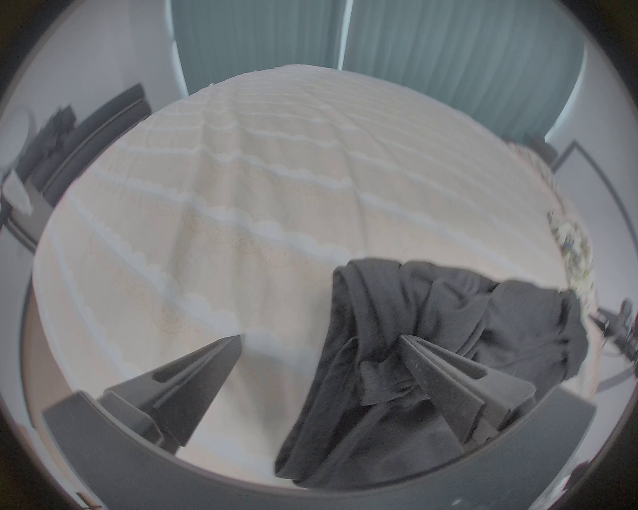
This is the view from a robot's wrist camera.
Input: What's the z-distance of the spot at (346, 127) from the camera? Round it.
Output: 0.24 m.
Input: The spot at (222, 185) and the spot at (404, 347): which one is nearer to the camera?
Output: The spot at (404, 347).
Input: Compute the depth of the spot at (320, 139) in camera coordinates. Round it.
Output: 0.21 m.
